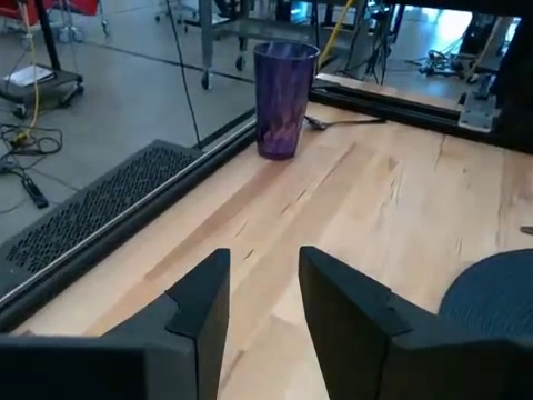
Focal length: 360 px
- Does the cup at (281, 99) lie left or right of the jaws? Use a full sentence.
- Relative to my fingers, the cup at (281, 99) is on my right.
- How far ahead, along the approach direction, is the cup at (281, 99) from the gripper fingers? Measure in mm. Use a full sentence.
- Along the gripper's pointing direction, the cup at (281, 99) lies ahead of the fingertips by 428 millimeters.
